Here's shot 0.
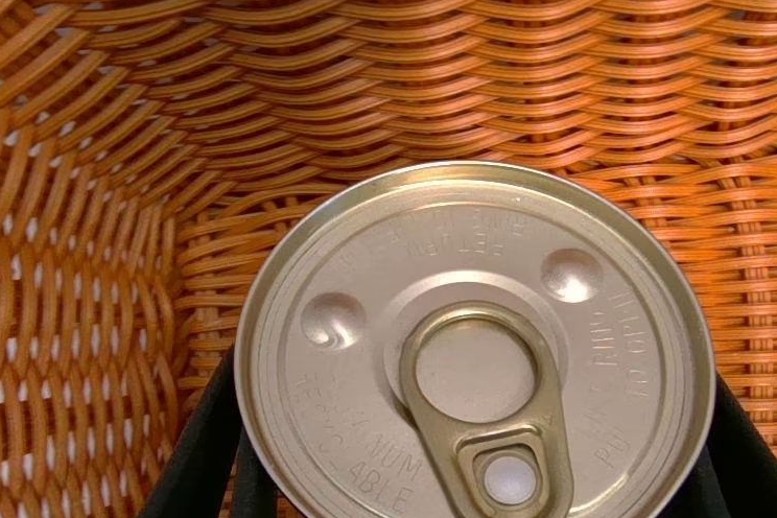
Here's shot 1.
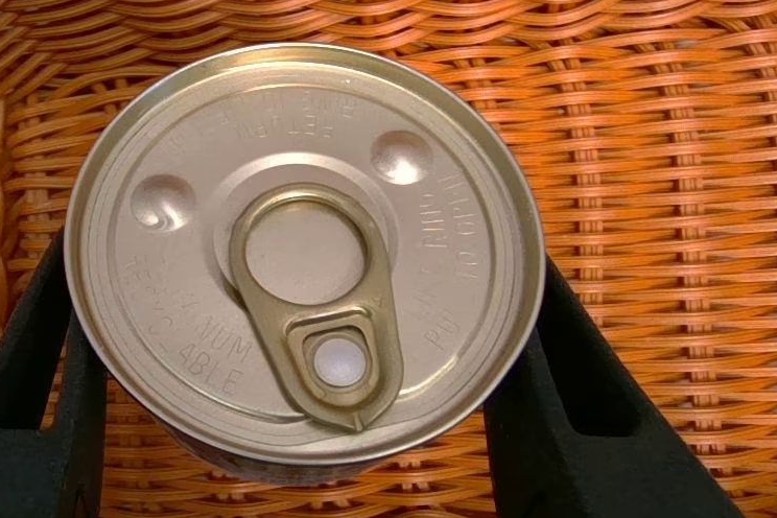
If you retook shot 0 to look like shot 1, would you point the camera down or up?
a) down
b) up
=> a)
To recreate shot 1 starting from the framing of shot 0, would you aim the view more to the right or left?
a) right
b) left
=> a)
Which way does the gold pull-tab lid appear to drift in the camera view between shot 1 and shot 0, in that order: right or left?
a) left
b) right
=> b)
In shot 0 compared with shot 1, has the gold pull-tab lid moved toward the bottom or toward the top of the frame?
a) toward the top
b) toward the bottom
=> b)
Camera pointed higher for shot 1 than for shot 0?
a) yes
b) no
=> b)
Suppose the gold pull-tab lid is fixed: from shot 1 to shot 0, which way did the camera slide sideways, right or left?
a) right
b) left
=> b)
